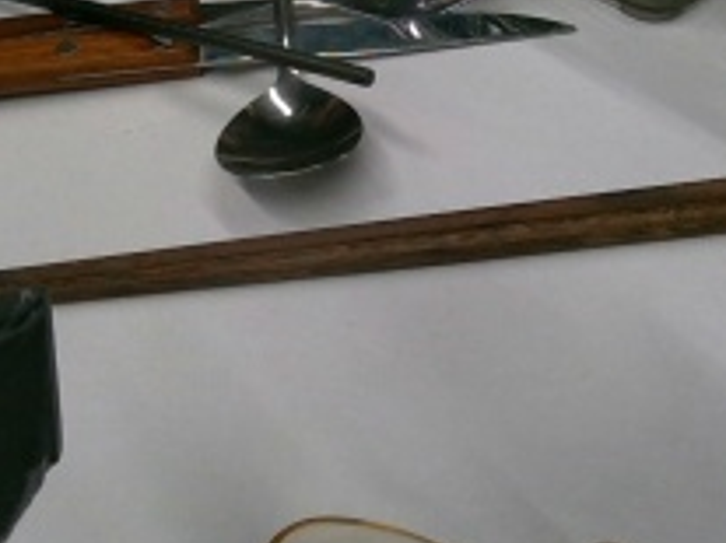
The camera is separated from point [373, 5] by 23 cm.
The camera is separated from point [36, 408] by 8 cm.
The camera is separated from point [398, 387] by 15 cm.
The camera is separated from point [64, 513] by 14 cm.
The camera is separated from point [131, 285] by 17 cm.
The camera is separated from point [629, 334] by 15 cm.
